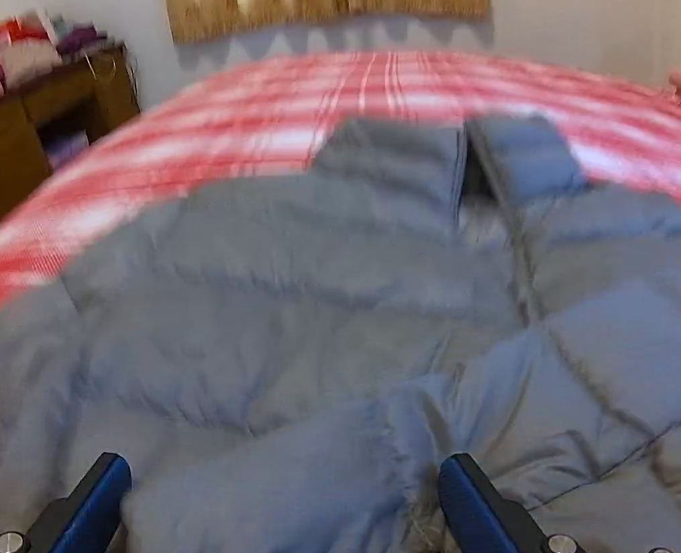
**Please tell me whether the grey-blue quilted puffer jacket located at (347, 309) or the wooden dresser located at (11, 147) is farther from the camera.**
The wooden dresser

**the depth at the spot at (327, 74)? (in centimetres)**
About 78.6 centimetres

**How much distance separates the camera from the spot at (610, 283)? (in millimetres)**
About 185 millimetres

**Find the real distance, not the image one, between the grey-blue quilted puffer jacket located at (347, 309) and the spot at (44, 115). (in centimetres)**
About 180.1 centimetres

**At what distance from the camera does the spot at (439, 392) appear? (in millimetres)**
About 134 millimetres

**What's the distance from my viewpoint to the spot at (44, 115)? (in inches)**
About 51.8 inches

